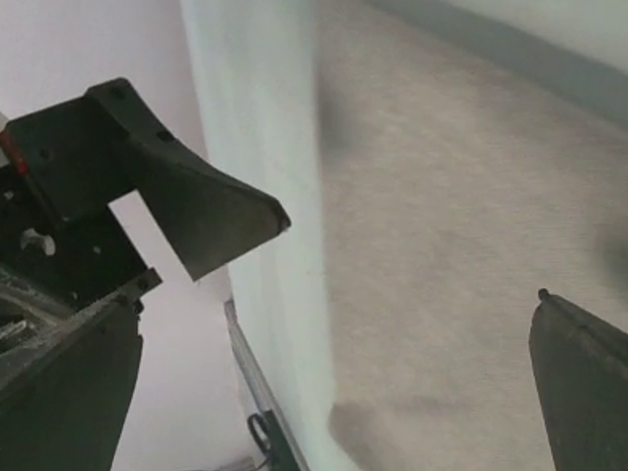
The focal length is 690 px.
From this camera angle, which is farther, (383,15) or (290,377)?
(290,377)

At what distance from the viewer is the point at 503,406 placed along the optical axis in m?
0.229

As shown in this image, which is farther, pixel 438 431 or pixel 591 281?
pixel 438 431

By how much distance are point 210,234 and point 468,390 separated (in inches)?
4.88

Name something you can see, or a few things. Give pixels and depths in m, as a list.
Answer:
- napkin [489,210]: 0.207 m

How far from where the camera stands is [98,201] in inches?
12.15

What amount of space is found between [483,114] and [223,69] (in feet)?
1.277

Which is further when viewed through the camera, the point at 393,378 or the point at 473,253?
the point at 393,378

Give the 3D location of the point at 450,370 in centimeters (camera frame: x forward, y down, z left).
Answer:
(26.5, 5.2, -5.3)

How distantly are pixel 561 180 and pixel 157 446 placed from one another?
0.929 meters

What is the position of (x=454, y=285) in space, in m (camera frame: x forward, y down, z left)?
(0.245, 0.018, -0.050)

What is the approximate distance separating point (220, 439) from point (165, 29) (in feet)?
1.949

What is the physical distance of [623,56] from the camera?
0.461 ft

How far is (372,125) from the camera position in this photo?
0.929 feet

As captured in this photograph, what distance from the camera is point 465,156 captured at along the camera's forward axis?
214mm

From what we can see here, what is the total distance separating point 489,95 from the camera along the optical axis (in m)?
0.192

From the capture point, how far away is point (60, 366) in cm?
10.7

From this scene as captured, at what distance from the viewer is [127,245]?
1.061 feet
